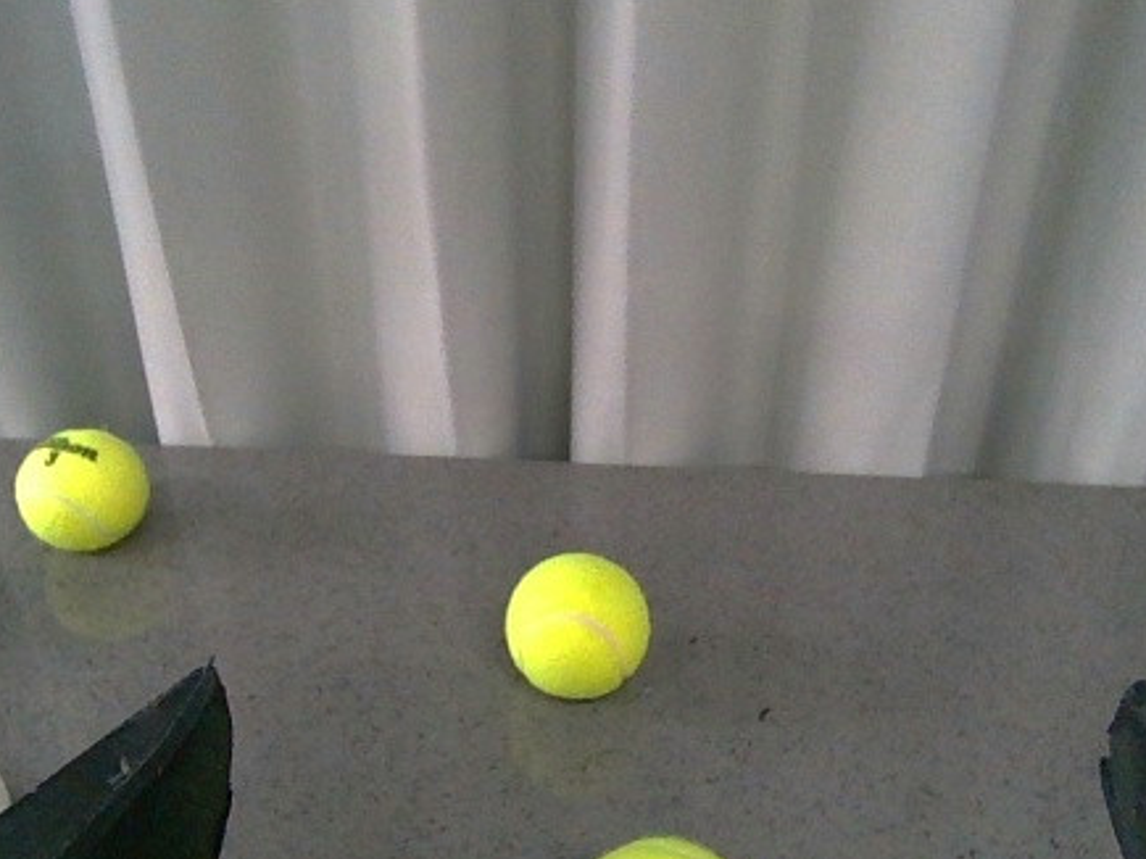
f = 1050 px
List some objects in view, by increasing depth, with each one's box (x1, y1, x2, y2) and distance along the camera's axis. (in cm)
1. yellow tennis ball: [506, 553, 651, 701]; 46.6 cm
2. yellow tennis ball: [16, 430, 150, 551]; 56.2 cm

